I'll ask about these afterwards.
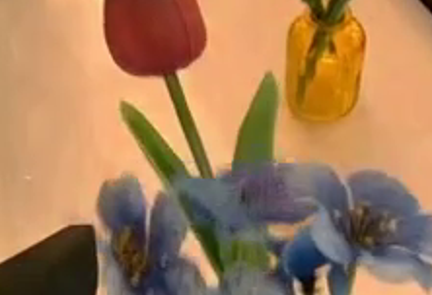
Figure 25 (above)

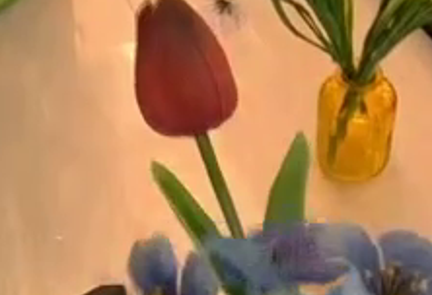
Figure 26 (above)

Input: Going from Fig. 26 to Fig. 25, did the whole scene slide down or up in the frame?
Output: up
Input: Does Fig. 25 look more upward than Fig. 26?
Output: no
